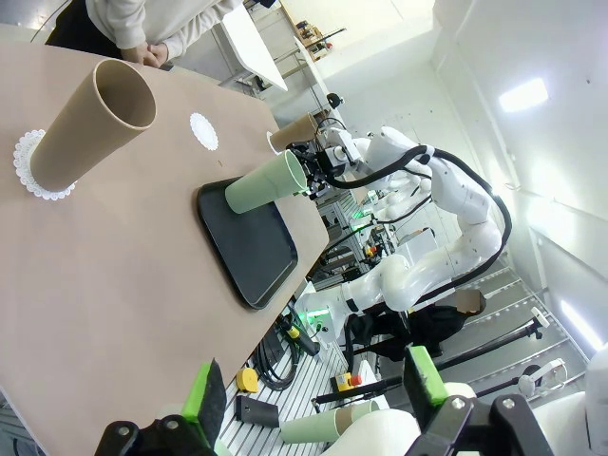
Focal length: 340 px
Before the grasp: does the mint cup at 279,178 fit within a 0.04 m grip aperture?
Nope
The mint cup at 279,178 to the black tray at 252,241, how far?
0.168 m
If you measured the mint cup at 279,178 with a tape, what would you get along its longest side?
0.171 m
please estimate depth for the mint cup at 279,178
0.647 m
